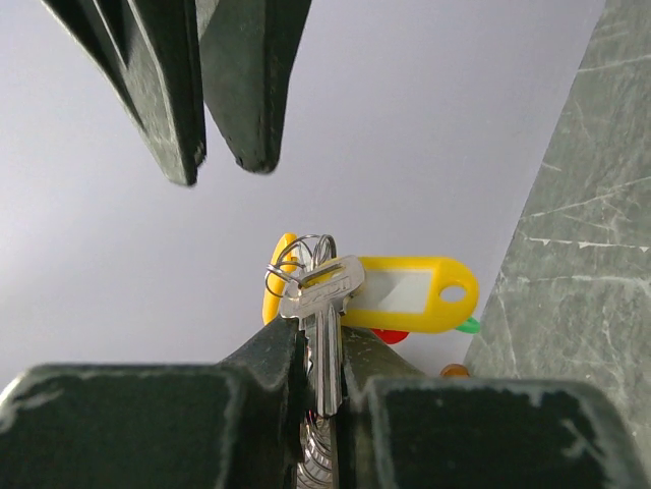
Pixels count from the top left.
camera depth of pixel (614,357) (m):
0.364
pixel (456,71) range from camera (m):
0.619
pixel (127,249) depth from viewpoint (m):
0.612
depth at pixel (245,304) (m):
0.634
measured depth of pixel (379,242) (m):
0.635
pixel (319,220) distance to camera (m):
0.628
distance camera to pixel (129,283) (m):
0.619
